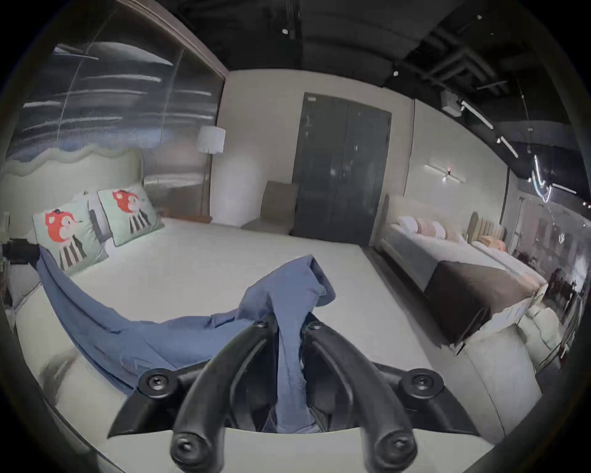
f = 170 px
ok so pixel 200,270 and pixel 400,135, which one is further away from the camera in this shot
=> pixel 400,135
Pixel 388,211 — depth? Report lengths in centimeters.
=> 246
Is the distance from the camera to pixel 174,195 greater than the distance to pixel 335,222? True or false?
=> False.
In this picture, how far from the camera is pixel 368,131? Report lengths in centimeters.
=> 228
How far away from the viewer does pixel 407,229 sit? Report lengths in centimeters.
=> 218
For the log: distance between pixel 335,222 and pixel 174,195? Report lengths in centimeters.
=> 241
